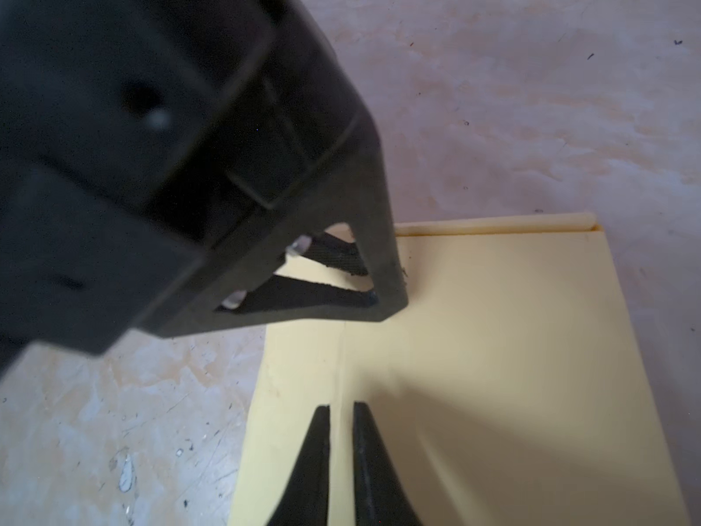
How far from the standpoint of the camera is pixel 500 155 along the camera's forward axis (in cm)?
19.2

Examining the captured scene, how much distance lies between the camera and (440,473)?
0.324 feet

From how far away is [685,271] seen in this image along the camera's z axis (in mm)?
146

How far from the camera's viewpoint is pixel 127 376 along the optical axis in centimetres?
18.2

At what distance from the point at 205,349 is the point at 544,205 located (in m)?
0.215

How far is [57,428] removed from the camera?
0.178 m

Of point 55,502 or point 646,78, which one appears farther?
point 646,78

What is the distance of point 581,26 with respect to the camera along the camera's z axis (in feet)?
0.728

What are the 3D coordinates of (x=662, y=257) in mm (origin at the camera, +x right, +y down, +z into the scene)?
(152, -3, 151)

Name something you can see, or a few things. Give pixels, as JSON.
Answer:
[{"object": "paper box", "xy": [503, 342]}]

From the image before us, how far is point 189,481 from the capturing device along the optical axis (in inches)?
5.97

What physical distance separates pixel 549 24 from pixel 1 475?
0.471 meters

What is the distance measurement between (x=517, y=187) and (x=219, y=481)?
224 millimetres

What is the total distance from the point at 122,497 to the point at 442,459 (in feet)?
0.564

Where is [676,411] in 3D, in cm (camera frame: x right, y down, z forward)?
(13.2, 5.7, 12.7)

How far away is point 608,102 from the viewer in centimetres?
19.2

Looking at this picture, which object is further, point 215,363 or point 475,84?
point 475,84

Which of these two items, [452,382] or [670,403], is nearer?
[452,382]
